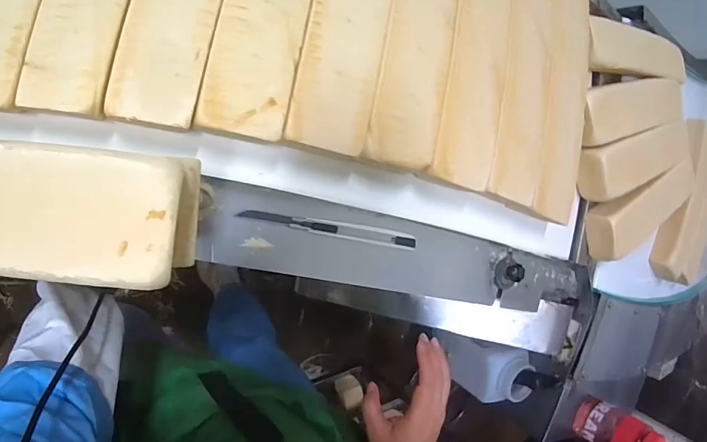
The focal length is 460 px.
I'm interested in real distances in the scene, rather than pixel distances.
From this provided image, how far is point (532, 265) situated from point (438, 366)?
219 mm

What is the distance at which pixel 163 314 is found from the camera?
119.0 centimetres

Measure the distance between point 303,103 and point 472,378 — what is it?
0.564 meters

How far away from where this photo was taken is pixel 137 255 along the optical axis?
0.232 m

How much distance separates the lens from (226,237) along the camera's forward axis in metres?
0.420

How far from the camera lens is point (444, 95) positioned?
44.8cm

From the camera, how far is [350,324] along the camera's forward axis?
57.53 inches

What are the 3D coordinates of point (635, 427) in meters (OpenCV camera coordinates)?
(0.515, 0.327, 0.626)

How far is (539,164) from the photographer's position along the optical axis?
0.513 metres

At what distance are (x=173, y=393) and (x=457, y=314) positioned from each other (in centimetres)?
40.4

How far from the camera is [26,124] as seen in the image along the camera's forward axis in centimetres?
33.5

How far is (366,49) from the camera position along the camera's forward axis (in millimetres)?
409

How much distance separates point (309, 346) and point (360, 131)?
44.08 inches

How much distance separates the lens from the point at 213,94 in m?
0.358

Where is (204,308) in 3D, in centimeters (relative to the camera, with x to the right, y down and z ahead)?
(-40.8, 24.0, 118.9)

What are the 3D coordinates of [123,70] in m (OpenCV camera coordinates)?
(-0.179, -0.129, 0.323)
